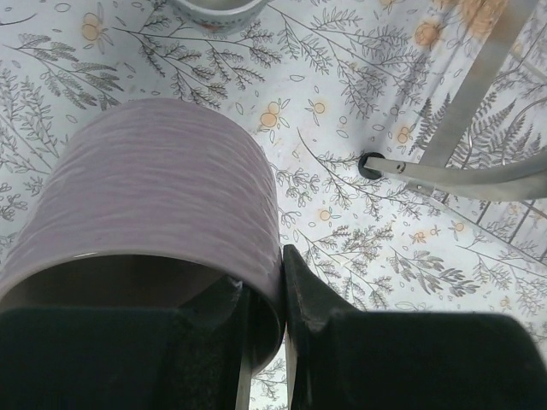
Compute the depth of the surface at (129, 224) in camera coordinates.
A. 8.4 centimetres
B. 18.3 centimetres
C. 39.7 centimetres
A
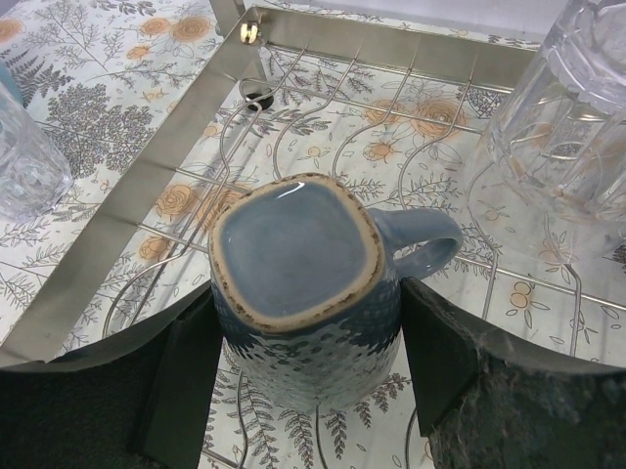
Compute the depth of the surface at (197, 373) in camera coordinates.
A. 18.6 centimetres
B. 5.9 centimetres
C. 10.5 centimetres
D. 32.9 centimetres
C
